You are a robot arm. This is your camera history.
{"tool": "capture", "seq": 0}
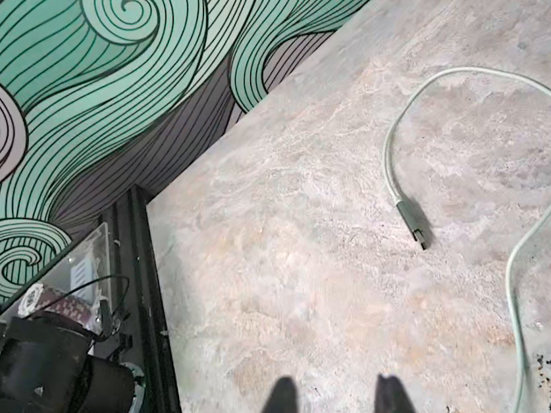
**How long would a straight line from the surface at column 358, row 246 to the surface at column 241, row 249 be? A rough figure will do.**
15 centimetres.

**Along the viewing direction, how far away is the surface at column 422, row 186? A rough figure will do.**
41 centimetres.

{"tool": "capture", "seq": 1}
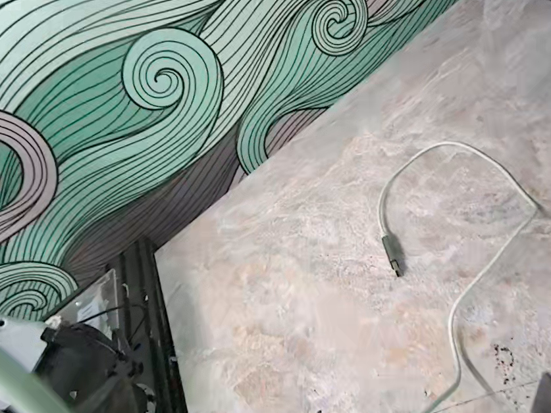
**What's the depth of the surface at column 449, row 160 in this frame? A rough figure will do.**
53 centimetres.

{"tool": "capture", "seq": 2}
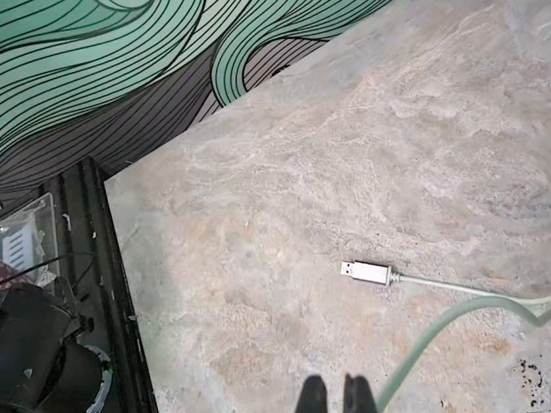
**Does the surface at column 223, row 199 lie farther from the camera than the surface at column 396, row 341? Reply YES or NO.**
YES.

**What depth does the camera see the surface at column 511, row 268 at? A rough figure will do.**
39 centimetres.

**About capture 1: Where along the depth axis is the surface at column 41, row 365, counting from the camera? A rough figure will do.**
47 centimetres.

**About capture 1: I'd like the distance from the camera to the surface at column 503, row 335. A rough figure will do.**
38 centimetres.

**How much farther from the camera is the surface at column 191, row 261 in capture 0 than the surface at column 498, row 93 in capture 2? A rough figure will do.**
8 centimetres.

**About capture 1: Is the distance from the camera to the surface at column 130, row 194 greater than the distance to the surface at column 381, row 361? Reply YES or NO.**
YES.

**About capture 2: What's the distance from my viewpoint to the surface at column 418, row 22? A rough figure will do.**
60 centimetres.

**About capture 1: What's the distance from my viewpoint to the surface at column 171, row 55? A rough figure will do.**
69 centimetres.

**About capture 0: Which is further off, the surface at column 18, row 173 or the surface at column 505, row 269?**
The surface at column 18, row 173.

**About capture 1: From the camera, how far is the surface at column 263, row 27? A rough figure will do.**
71 centimetres.

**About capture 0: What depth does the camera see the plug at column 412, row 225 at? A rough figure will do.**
38 centimetres.

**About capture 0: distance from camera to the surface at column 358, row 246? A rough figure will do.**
43 centimetres.

